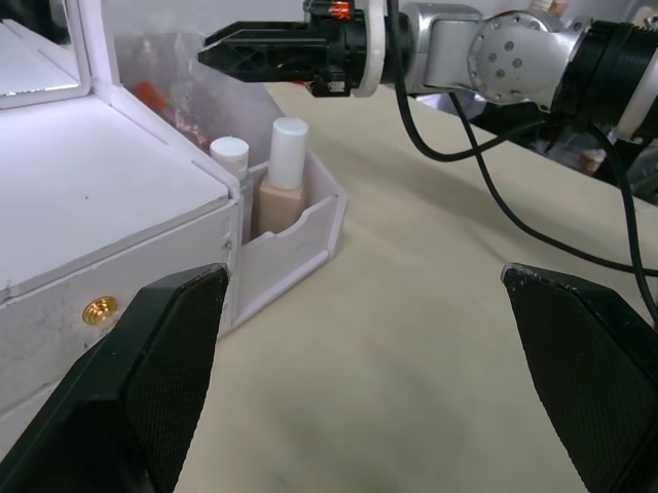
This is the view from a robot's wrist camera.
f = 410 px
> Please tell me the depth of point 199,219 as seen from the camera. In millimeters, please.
Roughly 189 mm.
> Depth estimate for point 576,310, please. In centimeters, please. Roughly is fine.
Somewhere near 7 cm.
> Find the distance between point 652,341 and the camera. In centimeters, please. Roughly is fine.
I'd estimate 6 cm.
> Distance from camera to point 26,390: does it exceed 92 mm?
Yes.
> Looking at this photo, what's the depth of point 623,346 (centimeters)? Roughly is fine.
6 cm.
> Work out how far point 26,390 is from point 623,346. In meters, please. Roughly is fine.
They're about 0.20 m apart.
